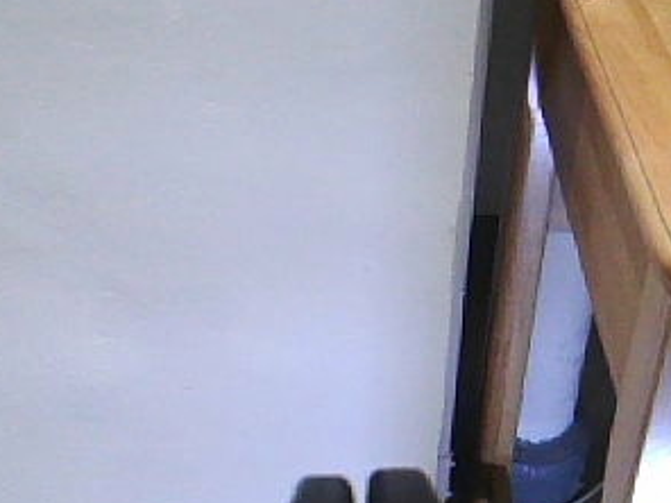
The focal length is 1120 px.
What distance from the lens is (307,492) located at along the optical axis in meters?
0.108

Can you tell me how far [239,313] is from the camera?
0.879 meters

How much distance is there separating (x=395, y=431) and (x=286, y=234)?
221 mm

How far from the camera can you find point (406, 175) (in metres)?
0.803

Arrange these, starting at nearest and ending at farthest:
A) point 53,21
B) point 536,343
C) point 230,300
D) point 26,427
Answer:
1. point 53,21
2. point 230,300
3. point 26,427
4. point 536,343

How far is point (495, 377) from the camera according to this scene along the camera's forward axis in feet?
3.844

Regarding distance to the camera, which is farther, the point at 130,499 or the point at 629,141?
the point at 130,499

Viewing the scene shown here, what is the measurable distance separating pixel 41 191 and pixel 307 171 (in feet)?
0.630

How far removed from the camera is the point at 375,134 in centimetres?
78.4

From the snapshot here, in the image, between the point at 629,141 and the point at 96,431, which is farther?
the point at 96,431

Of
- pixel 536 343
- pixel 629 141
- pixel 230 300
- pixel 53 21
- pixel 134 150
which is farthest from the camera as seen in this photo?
pixel 536 343

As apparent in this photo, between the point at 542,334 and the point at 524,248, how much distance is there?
0.197 m

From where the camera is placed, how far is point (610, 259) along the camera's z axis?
1.981 ft

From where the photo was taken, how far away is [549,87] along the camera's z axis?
0.800m

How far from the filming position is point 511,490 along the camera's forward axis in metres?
1.248

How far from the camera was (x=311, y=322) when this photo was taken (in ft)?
2.896

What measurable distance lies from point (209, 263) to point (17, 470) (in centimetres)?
28.8

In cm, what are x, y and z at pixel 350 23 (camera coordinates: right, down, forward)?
(1.0, -14.9, 73.7)

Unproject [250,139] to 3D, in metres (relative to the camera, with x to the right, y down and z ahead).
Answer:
(-0.059, -0.079, 0.788)

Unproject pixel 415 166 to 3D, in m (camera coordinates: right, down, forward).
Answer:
(0.058, -0.060, 0.798)

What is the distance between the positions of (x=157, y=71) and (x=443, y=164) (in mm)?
208

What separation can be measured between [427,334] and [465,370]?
298 millimetres

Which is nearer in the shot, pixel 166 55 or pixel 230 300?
pixel 166 55
